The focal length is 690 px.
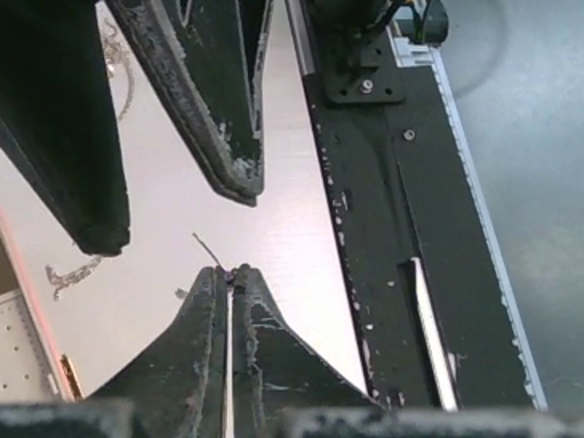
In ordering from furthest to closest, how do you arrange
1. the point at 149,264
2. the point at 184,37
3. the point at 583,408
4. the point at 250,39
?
the point at 583,408 > the point at 149,264 > the point at 250,39 > the point at 184,37

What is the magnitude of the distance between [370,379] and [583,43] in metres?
0.401

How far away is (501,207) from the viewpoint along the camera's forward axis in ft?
1.867

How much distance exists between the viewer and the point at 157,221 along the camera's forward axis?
19.33 inches

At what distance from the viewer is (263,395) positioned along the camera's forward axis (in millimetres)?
81

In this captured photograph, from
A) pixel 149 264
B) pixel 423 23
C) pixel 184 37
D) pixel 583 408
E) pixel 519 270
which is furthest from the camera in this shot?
pixel 423 23

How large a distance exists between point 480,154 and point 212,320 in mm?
508

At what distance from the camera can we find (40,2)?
6.55 inches

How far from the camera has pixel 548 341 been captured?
0.530m

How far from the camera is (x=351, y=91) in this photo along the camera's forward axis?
0.570 metres

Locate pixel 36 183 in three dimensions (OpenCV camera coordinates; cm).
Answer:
(-5.7, -0.8, 14.8)

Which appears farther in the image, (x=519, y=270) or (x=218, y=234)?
(x=519, y=270)

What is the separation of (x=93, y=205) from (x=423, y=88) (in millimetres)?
482

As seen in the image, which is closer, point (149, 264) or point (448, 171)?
point (149, 264)

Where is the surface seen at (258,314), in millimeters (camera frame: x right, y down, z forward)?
(-6, 16, 113)

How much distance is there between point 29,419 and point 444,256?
51.9 cm

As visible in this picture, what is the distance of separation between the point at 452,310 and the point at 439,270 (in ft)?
0.103

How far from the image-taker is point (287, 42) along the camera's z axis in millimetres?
584

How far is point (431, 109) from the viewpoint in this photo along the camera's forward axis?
1.935ft

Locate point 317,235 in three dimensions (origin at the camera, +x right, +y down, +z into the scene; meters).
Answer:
(0.018, 0.012, 0.521)

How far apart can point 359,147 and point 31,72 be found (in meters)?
0.420

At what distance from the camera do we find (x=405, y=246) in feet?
1.750

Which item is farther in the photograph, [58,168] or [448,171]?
[448,171]
